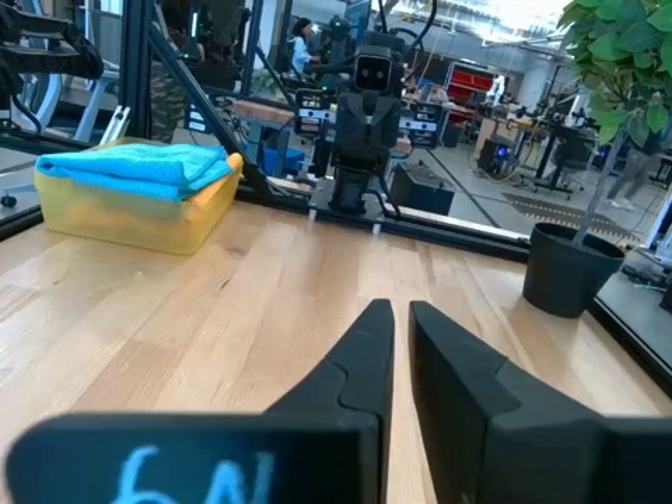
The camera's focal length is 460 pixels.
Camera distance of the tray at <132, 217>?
1.7 feet.

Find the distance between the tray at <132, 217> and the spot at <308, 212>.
1.0 feet.

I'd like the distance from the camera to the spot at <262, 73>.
8.0 feet.

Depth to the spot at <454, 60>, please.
14.5 feet.

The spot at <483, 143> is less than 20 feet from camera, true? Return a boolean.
True

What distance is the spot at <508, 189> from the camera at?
14.1 feet.

